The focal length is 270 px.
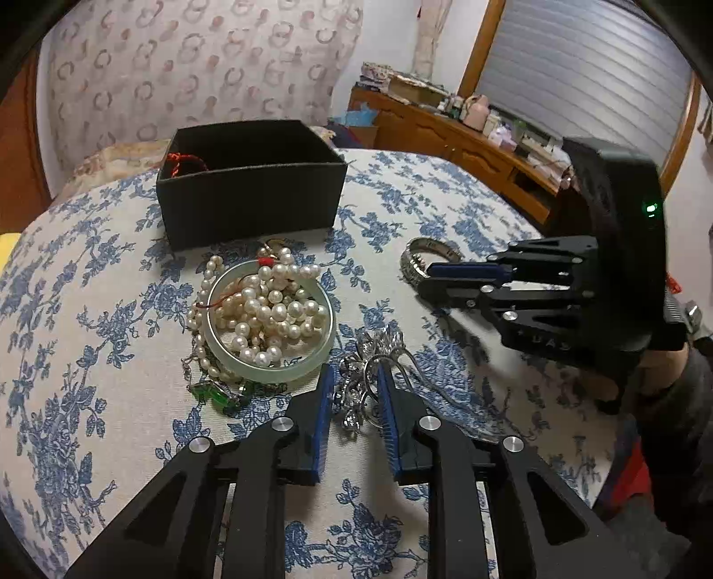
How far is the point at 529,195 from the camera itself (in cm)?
103.1

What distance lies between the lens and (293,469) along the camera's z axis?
0.209ft

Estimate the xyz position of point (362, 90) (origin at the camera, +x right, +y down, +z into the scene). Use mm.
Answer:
(47, -1683, 1693)

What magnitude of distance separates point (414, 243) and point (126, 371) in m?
0.218

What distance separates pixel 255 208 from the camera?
168 millimetres

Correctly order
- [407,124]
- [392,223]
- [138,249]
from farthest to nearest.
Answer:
[407,124] → [392,223] → [138,249]

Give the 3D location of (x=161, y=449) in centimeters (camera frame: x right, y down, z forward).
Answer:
(-8.8, 6.7, 8.8)

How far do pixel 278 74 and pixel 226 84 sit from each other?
1.253ft

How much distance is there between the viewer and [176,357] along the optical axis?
119 mm

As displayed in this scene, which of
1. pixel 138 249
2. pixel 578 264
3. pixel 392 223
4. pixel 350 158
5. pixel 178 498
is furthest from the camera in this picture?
pixel 350 158

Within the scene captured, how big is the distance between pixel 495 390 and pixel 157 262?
24.1cm

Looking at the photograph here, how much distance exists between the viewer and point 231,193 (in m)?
0.150

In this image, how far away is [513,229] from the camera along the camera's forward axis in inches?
12.50

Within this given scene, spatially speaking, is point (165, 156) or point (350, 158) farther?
point (350, 158)

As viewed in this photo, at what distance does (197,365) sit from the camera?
0.393ft

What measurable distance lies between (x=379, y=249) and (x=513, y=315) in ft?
0.387

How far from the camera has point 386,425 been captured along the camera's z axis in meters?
0.083

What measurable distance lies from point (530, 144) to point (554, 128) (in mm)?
215

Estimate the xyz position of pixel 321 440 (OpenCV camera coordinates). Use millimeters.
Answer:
(-11, 43, 77)

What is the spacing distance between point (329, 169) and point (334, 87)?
7.396 ft

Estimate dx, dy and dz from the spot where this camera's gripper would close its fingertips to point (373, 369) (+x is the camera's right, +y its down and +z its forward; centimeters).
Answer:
(0.9, -0.1, 0.7)

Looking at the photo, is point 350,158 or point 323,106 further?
point 323,106

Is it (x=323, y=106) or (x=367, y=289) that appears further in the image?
(x=323, y=106)

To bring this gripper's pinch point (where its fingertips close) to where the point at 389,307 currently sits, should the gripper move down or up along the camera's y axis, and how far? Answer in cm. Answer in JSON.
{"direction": "up", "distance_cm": 3.2}

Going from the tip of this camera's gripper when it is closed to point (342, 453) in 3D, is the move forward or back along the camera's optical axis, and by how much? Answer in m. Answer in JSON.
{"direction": "back", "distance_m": 0.019}

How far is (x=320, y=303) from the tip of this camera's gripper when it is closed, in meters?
0.042

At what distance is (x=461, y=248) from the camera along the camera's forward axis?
0.795 feet
